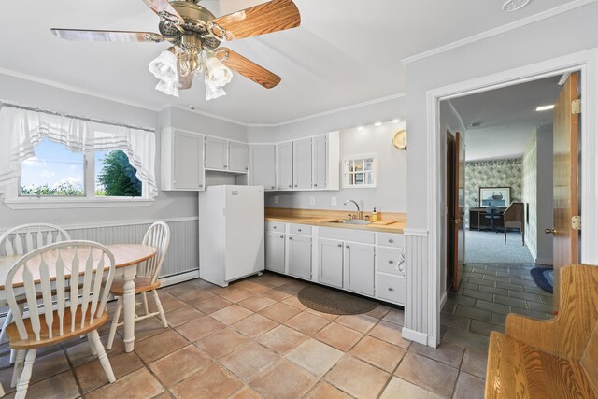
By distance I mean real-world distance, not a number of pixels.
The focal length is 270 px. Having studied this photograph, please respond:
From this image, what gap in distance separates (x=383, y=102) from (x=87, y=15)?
292 cm

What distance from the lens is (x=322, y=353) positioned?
2066 mm

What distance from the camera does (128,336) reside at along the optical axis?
2.10 meters

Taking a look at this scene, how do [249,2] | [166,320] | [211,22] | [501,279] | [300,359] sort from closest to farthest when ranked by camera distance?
[211,22] → [249,2] → [300,359] → [166,320] → [501,279]

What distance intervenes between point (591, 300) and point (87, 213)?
4164 millimetres

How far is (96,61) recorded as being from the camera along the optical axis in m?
2.33

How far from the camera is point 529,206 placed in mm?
6293

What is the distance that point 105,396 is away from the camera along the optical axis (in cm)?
165

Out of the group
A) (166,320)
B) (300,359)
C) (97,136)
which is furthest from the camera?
(97,136)

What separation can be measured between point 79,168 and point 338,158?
10.5ft

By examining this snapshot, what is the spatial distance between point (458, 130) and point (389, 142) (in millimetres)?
1308

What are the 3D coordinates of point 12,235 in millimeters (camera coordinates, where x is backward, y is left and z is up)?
(-2521, 2724, -338)

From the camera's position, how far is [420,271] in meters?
2.21

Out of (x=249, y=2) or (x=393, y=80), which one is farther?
(x=393, y=80)

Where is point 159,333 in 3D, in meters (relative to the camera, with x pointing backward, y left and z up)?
(-2.38, 1.26, -1.20)

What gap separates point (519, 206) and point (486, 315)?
20.5 feet

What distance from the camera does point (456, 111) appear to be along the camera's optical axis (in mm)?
3451

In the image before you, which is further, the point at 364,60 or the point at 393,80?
the point at 393,80

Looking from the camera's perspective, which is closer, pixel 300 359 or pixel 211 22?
pixel 211 22

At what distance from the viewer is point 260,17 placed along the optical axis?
123cm

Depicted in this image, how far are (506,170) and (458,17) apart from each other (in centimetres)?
929

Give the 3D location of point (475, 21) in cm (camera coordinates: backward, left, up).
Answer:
(-178, -118, 119)

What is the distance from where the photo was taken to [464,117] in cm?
378
